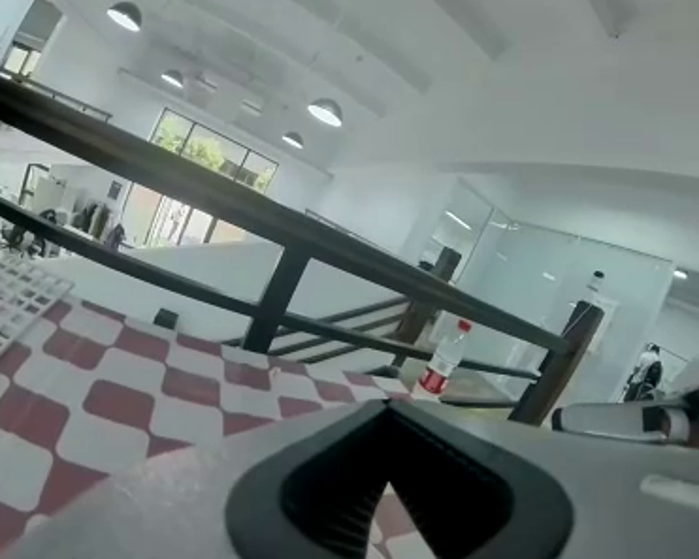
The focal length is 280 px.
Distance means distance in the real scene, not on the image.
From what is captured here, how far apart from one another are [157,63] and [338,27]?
159.54 inches

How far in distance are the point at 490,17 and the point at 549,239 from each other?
10.423ft

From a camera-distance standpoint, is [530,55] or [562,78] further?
[530,55]

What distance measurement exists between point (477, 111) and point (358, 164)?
8.308 feet

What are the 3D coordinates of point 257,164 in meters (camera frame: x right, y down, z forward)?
(-1.982, -2.411, 5.675)

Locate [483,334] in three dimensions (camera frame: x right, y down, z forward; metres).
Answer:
(2.002, 0.843, 3.979)

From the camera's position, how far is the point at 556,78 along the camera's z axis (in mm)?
1979

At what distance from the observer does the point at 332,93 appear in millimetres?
4539

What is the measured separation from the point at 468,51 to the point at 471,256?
121.10 inches

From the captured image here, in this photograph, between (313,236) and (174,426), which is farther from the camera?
(313,236)

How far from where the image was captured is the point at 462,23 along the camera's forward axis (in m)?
2.439

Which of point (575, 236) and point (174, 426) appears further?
point (575, 236)

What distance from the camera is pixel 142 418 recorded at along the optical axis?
0.313 m

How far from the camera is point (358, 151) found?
16.616 feet

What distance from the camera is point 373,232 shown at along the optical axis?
4.325 m

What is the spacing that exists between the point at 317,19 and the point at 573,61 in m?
3.234

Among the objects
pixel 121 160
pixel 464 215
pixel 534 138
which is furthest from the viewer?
pixel 464 215

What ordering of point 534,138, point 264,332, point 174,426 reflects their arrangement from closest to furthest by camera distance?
point 174,426, point 264,332, point 534,138

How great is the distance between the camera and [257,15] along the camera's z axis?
3196 mm

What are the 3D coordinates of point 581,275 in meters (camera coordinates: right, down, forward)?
(3.136, -0.026, 3.159)

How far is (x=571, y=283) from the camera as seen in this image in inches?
128.05

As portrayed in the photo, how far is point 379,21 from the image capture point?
2840mm

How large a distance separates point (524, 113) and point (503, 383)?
3415 mm
